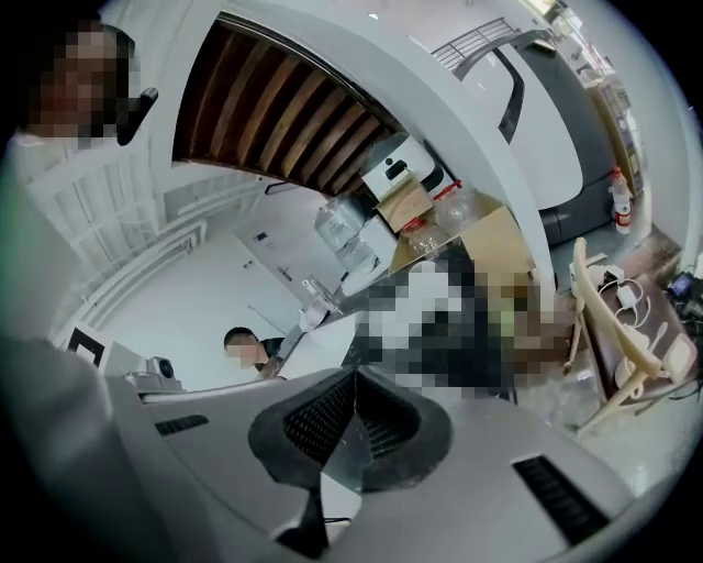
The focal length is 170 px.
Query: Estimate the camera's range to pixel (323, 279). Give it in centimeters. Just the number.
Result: 324.2
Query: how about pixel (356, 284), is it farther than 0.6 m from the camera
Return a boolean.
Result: true
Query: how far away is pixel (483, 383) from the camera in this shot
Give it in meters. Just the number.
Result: 0.127
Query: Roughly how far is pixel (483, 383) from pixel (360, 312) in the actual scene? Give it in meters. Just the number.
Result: 0.374
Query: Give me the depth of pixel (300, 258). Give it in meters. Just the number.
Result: 3.092
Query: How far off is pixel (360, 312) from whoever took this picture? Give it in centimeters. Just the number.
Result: 48.4
